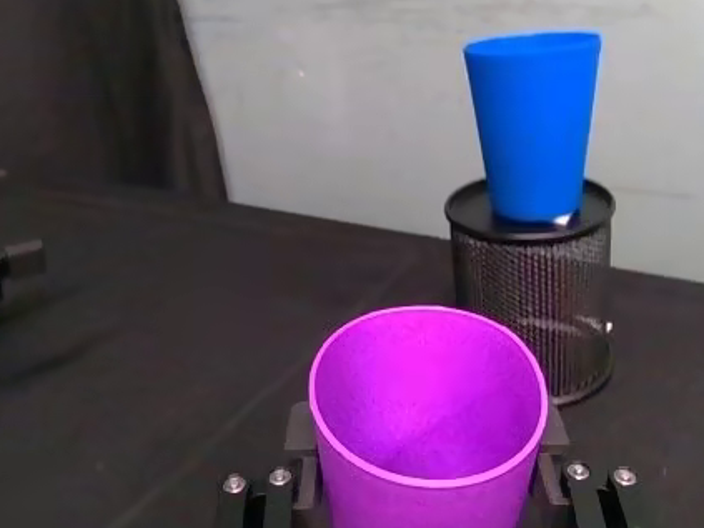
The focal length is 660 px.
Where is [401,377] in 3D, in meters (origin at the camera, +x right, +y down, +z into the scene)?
(0.013, 0.029, 0.171)

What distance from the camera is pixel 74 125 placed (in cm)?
89.5

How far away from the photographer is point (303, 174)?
1.004 metres

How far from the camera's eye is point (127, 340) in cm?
45.2

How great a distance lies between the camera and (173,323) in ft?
1.529

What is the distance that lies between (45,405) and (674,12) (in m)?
0.618

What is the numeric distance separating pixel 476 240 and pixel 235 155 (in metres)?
0.827

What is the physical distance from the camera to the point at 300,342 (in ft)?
1.390

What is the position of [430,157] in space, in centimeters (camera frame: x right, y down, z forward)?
(10.2, -13.9, 84.6)

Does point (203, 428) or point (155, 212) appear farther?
point (155, 212)

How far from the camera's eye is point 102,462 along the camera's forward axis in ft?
1.132

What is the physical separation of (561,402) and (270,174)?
30.87 inches

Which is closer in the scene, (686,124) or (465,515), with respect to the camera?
(465,515)

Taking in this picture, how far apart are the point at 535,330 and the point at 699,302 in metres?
0.156

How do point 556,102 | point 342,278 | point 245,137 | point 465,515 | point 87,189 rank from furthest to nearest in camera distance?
point 245,137, point 87,189, point 342,278, point 556,102, point 465,515

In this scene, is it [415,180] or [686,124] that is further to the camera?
[415,180]

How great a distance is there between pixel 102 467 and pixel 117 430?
0.027m

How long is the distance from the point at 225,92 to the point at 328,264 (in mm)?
605

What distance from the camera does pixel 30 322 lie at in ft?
1.615

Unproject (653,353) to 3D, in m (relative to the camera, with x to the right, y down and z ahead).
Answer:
(0.170, 0.051, 0.368)

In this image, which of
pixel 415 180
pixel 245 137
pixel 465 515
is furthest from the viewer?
pixel 245 137

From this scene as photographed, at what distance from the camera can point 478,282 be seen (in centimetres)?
32.5

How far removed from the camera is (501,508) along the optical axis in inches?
5.27
